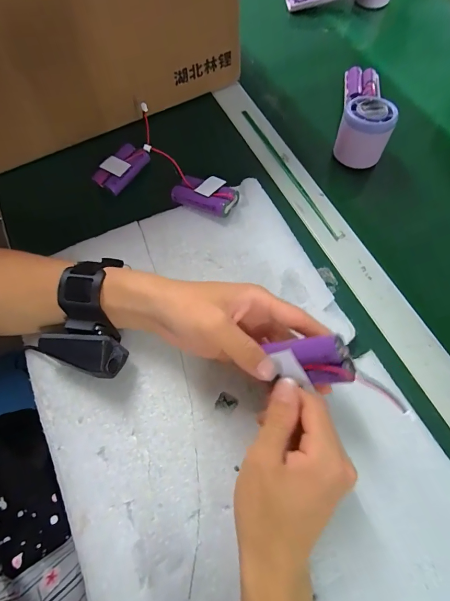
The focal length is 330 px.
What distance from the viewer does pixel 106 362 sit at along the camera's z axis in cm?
25.4

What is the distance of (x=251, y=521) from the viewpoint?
0.640 ft

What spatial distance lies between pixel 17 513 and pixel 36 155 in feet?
1.224

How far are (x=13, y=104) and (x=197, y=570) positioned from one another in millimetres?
448

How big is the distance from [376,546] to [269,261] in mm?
247

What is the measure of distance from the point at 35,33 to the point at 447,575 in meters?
0.535

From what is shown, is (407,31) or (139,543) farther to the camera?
(407,31)

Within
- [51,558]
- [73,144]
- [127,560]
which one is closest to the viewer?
[127,560]

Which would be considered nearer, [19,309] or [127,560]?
[127,560]

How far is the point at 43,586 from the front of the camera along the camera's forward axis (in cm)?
26.1

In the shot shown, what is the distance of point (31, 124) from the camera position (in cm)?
36.1

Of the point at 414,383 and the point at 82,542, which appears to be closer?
the point at 82,542

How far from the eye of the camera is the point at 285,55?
596 millimetres

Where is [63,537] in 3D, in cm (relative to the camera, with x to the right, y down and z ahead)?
(-14.0, 20.6, 28.2)

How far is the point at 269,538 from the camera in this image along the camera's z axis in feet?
0.621

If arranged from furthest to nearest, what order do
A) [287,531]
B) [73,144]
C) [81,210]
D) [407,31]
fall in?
[407,31], [81,210], [73,144], [287,531]

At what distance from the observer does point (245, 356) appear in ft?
0.732

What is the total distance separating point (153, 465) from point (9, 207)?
0.373m

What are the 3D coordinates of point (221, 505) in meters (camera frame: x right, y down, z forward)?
(-0.002, 0.157, 0.249)

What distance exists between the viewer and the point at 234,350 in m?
0.222

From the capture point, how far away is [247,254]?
13.22 inches

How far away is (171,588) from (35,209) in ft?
1.453

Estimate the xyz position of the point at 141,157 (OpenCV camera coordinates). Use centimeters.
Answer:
(-9.7, -16.7, 39.1)
